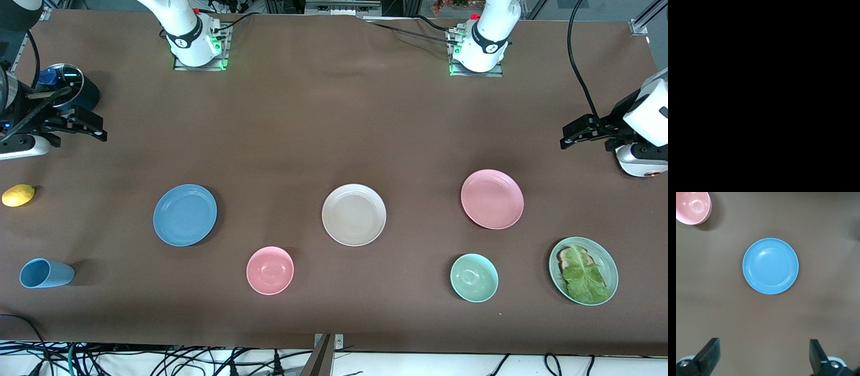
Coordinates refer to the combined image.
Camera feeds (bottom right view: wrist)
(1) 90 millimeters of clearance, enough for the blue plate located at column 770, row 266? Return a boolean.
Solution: false
